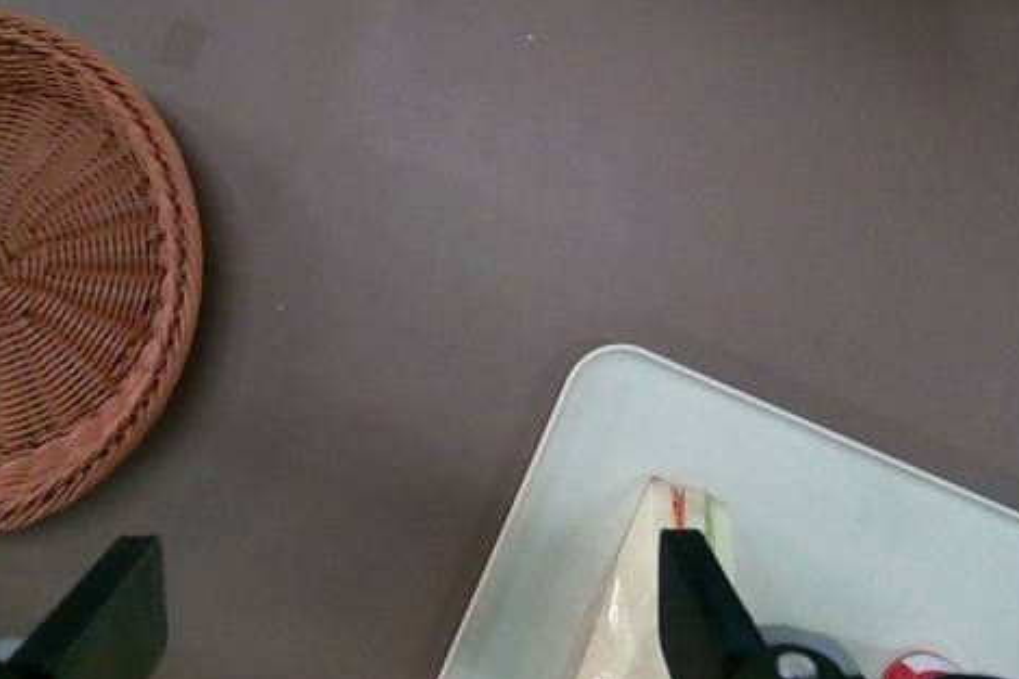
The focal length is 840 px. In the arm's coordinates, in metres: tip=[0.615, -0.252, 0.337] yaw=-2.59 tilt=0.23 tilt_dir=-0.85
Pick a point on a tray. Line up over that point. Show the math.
Tray: at (853, 508)
Spot straight below the gripper: (469, 360)
Offset right in the picture: about 0.219 m
Offset up in the picture: about -0.088 m
Picture right, in the arm's axes = (cos(yaw), sin(yaw)) = (cos(-2.59), sin(-2.59)) = (-0.852, -0.524)
Picture up, in the arm's axes = (-sin(yaw), cos(yaw)) = (0.524, -0.852)
Move = offset right * picture right + offset up * picture up = 0.219 * (-0.852, -0.524) + (-0.088) * (0.524, -0.852) = (-0.233, -0.040) m
Goal = tip + move = (0.615, -0.252) + (-0.233, -0.040) = (0.382, -0.292) m
Distance to move = sqrt((-0.233)^2 + (-0.040)^2) = 0.236 m
Already lined up (within 0.02 m)? 0.236 >= 0.02, so no
